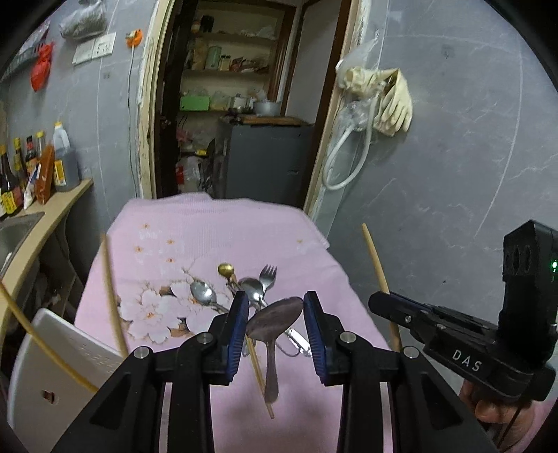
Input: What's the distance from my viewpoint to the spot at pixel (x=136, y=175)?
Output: 0.63 m.
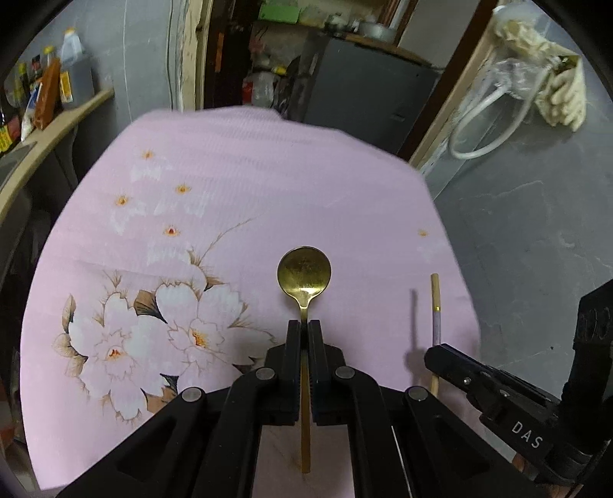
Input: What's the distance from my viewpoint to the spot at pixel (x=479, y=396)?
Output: 0.10 m.
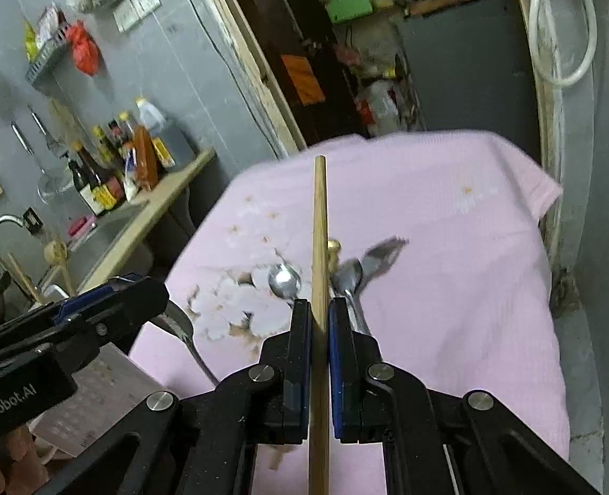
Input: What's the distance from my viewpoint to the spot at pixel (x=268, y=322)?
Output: 0.34 m.
